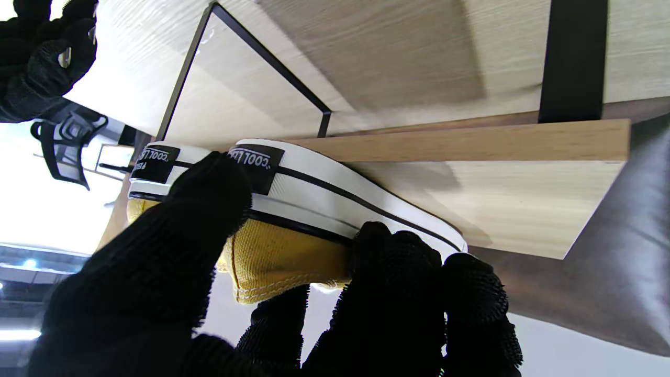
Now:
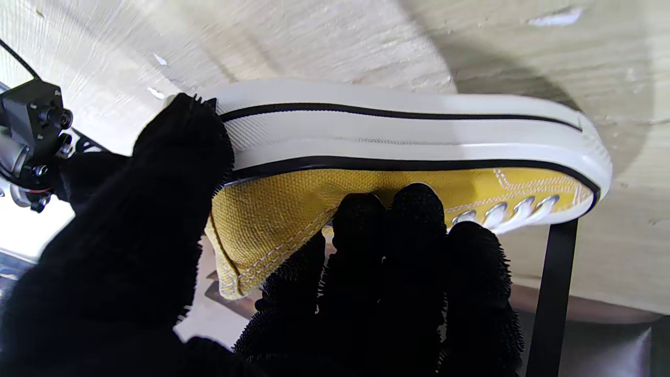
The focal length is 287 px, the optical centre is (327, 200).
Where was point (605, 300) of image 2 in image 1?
[634, 95]
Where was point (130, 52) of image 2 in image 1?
out of view
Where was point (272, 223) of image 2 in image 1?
moved
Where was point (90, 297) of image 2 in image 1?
on the gripper
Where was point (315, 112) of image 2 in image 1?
moved
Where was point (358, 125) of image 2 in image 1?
moved
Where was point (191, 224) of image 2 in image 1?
on the gripper
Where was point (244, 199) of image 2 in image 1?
moved
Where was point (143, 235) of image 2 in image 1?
on the gripper
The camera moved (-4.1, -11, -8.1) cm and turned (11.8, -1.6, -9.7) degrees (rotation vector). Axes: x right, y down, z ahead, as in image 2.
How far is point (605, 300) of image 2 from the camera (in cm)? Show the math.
In image 1: (634, 95)
Lens distortion: too large to triangulate
Estimated depth ≈ 32.9 cm
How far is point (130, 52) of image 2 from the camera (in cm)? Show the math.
In image 1: out of view, so can't triangulate
Estimated depth ≈ 29.8 cm
